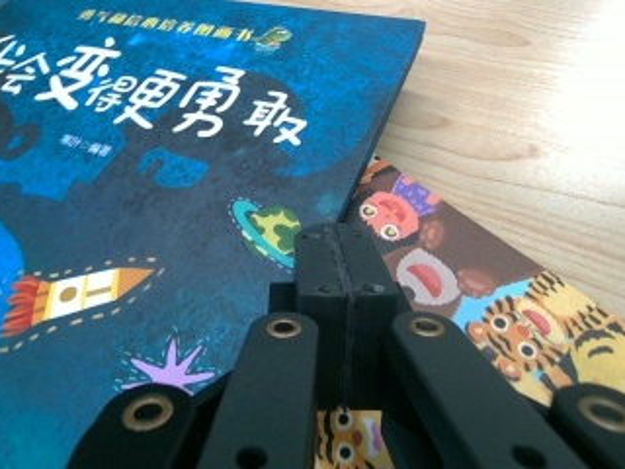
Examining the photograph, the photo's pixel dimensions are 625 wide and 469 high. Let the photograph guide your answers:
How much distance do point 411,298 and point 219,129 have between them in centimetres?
8.0

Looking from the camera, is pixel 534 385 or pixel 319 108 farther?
pixel 319 108

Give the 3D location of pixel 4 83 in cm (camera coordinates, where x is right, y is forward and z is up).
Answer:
(-13.0, 17.3, 6.4)

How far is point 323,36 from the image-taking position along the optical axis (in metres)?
0.169

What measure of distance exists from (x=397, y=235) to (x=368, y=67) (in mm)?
68

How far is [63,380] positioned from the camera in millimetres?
87

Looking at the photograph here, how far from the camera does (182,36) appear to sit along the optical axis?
0.584 ft

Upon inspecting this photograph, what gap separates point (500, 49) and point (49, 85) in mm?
190

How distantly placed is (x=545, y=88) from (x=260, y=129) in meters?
0.116

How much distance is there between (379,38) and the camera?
0.165 meters

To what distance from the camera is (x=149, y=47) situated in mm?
176

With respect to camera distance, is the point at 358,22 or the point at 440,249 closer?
the point at 440,249

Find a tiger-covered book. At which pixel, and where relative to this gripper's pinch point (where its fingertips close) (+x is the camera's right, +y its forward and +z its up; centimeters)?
(526, 331), offset (4.7, -1.0, -1.7)

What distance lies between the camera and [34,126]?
156 mm

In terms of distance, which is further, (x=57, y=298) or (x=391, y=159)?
(x=391, y=159)

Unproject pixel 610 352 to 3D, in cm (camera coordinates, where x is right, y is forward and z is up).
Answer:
(6.7, 9.8, -2.7)

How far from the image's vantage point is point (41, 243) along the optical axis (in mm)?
112

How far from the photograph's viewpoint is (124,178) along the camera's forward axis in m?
0.127
